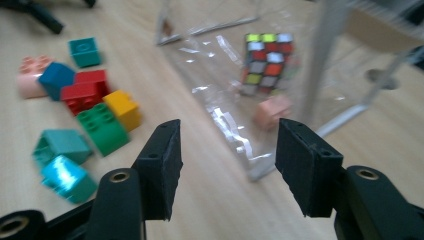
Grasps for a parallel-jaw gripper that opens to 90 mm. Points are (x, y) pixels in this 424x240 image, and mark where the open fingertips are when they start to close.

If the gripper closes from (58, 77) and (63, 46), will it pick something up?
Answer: No

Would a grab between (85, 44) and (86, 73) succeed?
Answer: Yes

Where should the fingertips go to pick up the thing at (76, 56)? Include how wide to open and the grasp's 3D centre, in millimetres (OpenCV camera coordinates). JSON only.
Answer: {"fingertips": [[65, 61], [109, 53]], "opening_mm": 54, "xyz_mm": [-165, -83, 289]}

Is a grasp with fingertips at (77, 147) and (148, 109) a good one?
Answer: Yes

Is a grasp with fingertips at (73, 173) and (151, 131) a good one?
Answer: No

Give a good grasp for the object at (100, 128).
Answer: [[61, 122], [143, 104]]

